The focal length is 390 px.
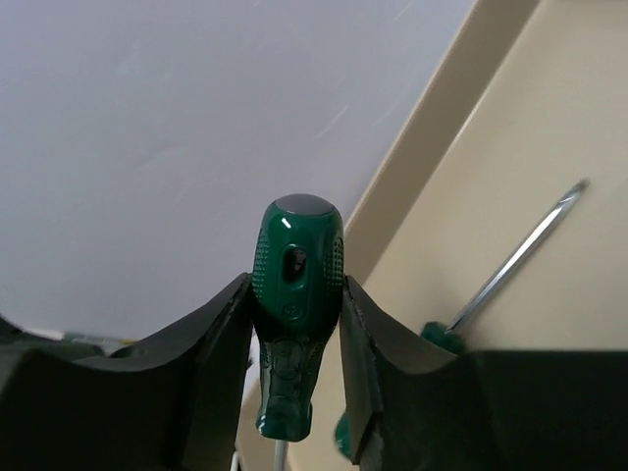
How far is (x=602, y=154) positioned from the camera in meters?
0.170

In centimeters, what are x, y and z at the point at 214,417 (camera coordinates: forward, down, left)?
(8.7, 4.0, 2.3)

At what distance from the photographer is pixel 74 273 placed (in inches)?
22.57

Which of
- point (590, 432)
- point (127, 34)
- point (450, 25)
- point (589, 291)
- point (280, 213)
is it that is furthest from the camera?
point (450, 25)

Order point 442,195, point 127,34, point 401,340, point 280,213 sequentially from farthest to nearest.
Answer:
point 127,34 → point 442,195 → point 280,213 → point 401,340

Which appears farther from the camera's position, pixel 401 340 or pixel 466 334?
pixel 466 334

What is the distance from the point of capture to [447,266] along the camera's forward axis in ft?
0.733

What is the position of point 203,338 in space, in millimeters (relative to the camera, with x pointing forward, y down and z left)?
(87, 22, 25)

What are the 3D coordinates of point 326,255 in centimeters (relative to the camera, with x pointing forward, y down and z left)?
(12.5, 0.5, -0.4)

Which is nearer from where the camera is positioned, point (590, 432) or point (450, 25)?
point (590, 432)

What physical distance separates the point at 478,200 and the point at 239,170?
1.217ft

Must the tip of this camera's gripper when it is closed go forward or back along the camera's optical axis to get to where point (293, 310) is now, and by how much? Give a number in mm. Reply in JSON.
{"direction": "back", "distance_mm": 23}

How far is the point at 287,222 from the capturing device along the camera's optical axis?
0.394 ft

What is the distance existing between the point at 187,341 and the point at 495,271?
0.165m

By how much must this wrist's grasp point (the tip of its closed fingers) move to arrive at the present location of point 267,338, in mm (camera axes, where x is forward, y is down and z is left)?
(-17, 17, 10)

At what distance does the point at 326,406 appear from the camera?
0.907ft

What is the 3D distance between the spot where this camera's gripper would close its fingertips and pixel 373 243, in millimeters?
127

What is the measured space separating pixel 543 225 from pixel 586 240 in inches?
0.77

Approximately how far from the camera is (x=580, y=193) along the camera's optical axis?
173 mm

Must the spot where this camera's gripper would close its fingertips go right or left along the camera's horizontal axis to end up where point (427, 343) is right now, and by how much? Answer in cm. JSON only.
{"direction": "right", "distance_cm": 3.1}

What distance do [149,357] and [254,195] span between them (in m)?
0.498

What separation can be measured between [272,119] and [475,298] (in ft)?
1.205

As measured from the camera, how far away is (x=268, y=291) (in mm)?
127

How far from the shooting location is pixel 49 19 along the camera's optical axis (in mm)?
364

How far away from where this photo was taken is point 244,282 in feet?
0.448

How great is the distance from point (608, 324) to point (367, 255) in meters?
0.144

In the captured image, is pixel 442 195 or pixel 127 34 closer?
pixel 442 195
